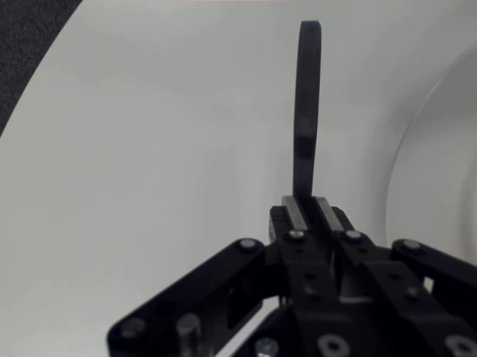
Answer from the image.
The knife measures 0.4 inches across.
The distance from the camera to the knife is 6.3 inches.
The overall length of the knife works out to 3.3 inches.
